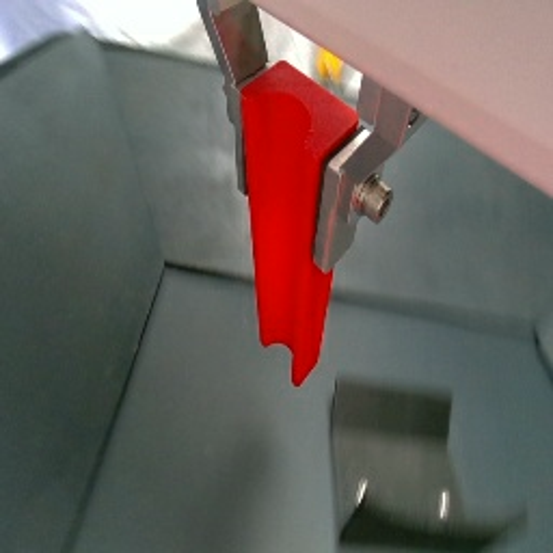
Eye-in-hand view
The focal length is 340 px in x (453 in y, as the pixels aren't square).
Give the depth of point x=292, y=396 relative to the camera. Use mm. Number only.
Answer:
356
Could you estimate how far point x=48, y=342 is from the camera, in mm? Number only.
Answer:
275
What distance is point x=191, y=191 from the camera at, in mm? Number only.
Answer:
432
Check whether point x=417, y=435 lies at a greater depth than point x=409, y=167. Return a boolean.
Answer:
false
How far apart, point to point, are point x=292, y=396 and point x=379, y=469, in mm? Number only.
Answer:
98
Camera-to-point x=379, y=469 range, in mm? Number only.
Answer:
315
Can you tell how far point x=85, y=437 is from the camera, in mm? Number only.
Answer:
279
Judging from the image, how far is point x=191, y=191 from point x=85, y=437, in mm? Number only.
Answer:
244
